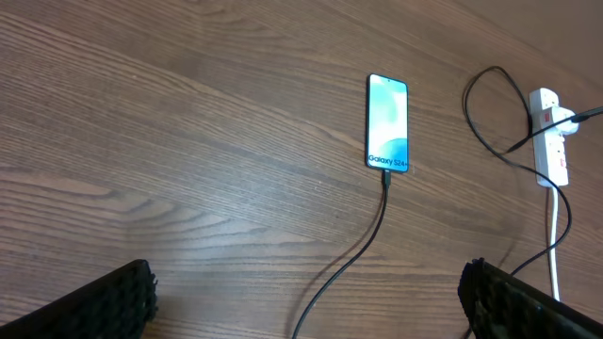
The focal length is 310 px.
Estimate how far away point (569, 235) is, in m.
0.611
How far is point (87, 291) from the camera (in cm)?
7.3
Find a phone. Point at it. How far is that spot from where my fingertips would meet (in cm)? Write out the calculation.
Where the fingertips would meet: pixel (299, 278), depth ≈ 9.5 cm
Phone: pixel (388, 89), depth ≈ 50.0 cm
Ahead = object depth - fingertip depth = 50.0 - 9.5 = 40.5 cm
Right of the fingertips ≈ 14.2 cm
Down from the fingertips ≈ -16.5 cm
Total distance = √(ahead² + right² + down²) = √(40.5² + 14.2² + (-16.5)²) = 46.0 cm
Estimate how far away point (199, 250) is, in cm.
35.8
